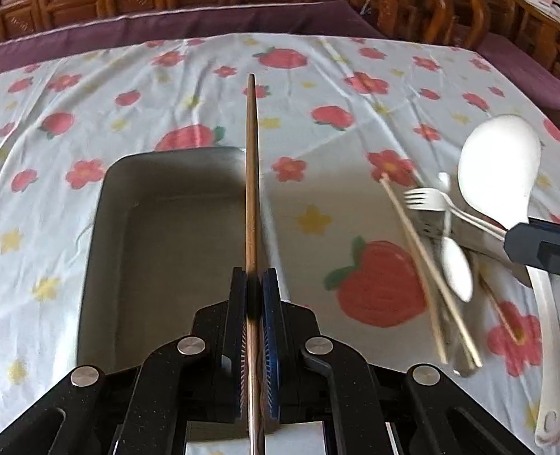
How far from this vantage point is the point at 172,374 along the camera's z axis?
7.2 centimetres

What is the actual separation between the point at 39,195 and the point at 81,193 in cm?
5.2

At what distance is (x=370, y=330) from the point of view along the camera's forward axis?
238 millimetres

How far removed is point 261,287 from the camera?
0.405 feet

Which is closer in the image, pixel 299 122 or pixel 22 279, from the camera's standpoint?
pixel 22 279

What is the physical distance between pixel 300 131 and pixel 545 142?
0.416 m

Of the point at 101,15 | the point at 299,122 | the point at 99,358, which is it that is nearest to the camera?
the point at 99,358

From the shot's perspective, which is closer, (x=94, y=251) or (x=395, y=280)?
(x=94, y=251)

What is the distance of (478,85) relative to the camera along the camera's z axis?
509mm

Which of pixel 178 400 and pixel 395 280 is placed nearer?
pixel 178 400

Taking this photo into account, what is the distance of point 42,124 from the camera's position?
1.145ft

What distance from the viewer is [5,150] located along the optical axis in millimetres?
321

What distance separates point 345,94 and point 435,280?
0.280 meters

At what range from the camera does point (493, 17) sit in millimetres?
1104

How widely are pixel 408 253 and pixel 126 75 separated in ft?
1.451

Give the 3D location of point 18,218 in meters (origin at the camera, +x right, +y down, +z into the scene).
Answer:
(-0.254, -0.002, 0.265)

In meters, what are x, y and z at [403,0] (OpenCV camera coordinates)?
(0.355, -0.608, 0.751)

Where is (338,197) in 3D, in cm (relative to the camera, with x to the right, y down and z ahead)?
(5.4, -2.8, 31.6)

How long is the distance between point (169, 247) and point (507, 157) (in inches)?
9.50

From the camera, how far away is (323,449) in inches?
7.26

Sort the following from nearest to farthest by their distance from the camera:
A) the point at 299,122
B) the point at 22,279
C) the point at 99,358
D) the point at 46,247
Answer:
the point at 99,358, the point at 22,279, the point at 46,247, the point at 299,122

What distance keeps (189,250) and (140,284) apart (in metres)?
0.048

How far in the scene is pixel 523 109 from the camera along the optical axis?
0.483 meters
